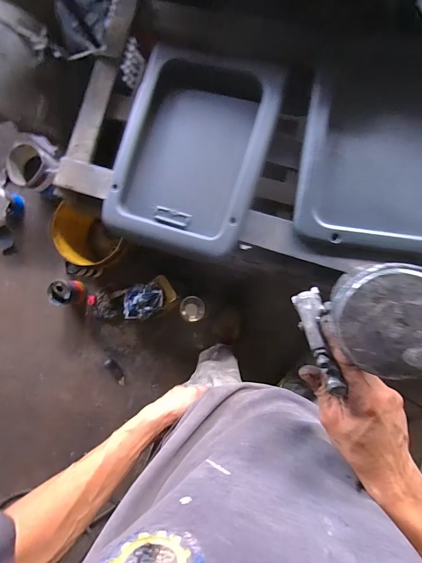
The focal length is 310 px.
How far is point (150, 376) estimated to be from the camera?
1.290 m

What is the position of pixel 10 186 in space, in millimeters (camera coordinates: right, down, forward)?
(-919, -437, 1419)

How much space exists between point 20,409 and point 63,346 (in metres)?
0.299

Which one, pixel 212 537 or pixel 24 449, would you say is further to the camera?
pixel 24 449

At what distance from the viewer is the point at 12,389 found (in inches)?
51.21

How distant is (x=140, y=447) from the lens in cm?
40.4

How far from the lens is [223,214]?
2.026 feet

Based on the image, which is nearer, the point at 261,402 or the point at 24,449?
the point at 261,402

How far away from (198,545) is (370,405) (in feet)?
0.603

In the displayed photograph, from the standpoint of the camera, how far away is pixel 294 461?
0.975 feet

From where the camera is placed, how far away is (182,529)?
195mm

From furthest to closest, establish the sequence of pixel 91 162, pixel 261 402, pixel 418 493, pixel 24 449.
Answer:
1. pixel 24 449
2. pixel 91 162
3. pixel 261 402
4. pixel 418 493

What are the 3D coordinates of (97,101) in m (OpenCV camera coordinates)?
(-0.253, -0.401, 0.688)

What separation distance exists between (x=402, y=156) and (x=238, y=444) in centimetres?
61.0

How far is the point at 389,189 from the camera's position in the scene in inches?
23.63

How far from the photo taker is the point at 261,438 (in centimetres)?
31.4

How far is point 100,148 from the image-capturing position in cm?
70.2

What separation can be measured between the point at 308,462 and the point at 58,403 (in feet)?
4.232

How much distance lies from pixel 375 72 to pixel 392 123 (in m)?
0.121

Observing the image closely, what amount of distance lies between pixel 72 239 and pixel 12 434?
2.774ft

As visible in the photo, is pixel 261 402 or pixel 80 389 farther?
pixel 80 389

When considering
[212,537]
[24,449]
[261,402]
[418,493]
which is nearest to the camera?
[212,537]

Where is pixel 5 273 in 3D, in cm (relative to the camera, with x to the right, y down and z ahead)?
(-94.0, -3.5, 141.3)
